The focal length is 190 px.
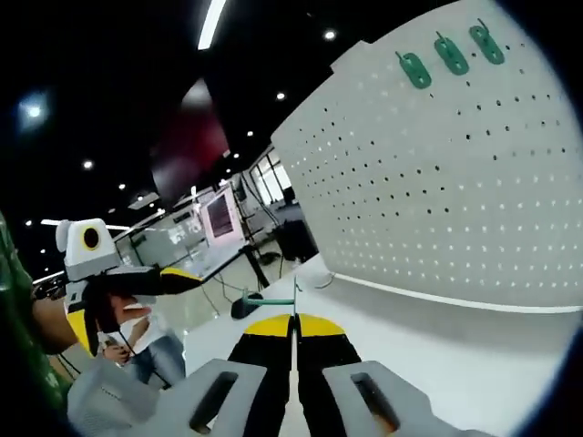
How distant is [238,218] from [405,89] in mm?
673

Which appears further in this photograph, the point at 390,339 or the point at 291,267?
the point at 291,267

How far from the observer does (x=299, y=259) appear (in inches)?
103.79

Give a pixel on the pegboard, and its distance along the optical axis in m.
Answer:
(455, 200), 0.162 m

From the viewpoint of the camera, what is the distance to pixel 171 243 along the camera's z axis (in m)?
5.367

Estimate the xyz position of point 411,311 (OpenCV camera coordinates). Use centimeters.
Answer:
(18.5, 13.7, 24.2)

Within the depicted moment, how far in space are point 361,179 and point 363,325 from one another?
0.764 ft

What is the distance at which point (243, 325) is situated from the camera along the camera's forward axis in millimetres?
403

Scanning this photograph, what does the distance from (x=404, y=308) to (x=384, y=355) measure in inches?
3.74

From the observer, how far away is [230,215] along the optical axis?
2.432 ft

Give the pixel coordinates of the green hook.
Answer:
[271,299]

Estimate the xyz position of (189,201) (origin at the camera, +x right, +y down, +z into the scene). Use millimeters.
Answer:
(-3573, -817, 5802)

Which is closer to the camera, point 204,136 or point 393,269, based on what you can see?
point 393,269

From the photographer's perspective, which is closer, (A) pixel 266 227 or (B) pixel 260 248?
(B) pixel 260 248

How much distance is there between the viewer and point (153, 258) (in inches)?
193.02

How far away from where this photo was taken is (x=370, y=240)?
314mm

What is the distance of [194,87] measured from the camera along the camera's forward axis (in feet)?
1.646

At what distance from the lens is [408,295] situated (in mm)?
278

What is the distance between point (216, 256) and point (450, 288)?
78.1 cm
